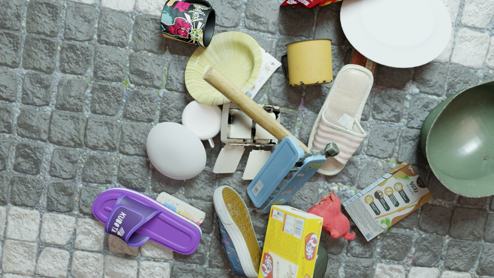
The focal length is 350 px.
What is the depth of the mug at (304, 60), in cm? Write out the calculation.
Opposite edges: (281, 62), (331, 62)
True span ≈ 11.3 cm
Apparent span = 331 - 281 = 50 px
Depth = focal length * true span / apparent span = 350 * 11.3 / 50 = 79.1 cm
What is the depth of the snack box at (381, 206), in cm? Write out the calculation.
Opposite edges: (353, 222), (420, 177)
True span ≈ 19.3 cm
Apparent span = sqrt((420 - 353)^2 + (222 - 177)^2) = 81 px
Depth = focal length * true span / apparent span = 350 * 19.3 / 81 = 83.4 cm
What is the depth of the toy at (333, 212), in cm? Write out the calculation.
Opposite edges: (320, 199), (353, 240)
True span ≈ 12.2 cm
Apparent span = sqrt((353 - 320)^2 + (240 - 199)^2) = 53 px
Depth = focal length * true span / apparent span = 350 * 12.2 / 53 = 80.6 cm
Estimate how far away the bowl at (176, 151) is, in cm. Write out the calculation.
Opposite edges: (146, 151), (205, 151)
True span ≈ 13.3 cm
Apparent span = 205 - 146 = 59 px
Depth = focal length * true span / apparent span = 350 * 13.3 / 59 = 78.9 cm
